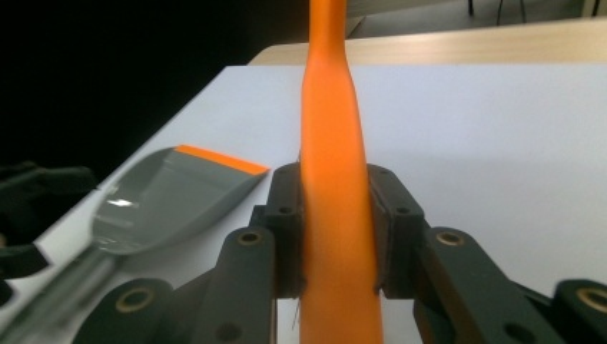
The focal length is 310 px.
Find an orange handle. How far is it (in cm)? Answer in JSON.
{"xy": [340, 300], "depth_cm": 7.5}
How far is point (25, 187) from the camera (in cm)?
27.1
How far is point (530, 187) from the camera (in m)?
0.199
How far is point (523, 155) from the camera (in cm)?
21.6
